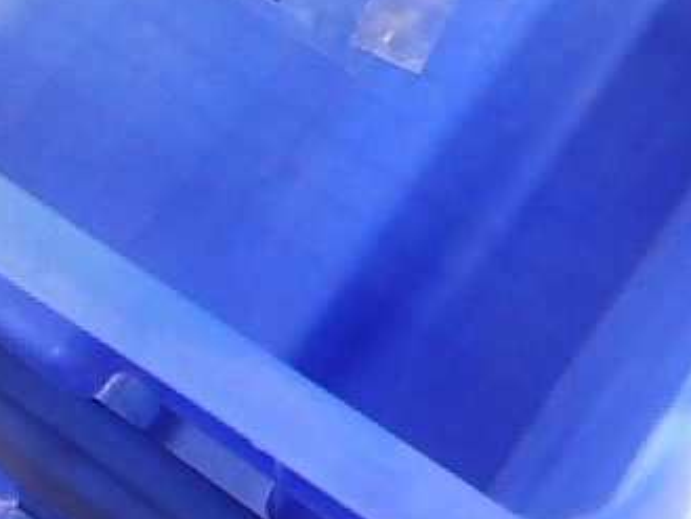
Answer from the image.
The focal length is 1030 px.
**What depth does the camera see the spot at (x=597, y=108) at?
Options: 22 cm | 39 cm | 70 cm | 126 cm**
39 cm

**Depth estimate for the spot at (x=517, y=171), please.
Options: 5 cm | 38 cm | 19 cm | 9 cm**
38 cm

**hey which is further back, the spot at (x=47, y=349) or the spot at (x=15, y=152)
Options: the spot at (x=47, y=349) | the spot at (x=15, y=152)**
the spot at (x=15, y=152)

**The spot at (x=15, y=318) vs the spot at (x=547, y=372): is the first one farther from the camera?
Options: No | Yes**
No

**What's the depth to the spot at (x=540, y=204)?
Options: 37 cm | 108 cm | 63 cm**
37 cm

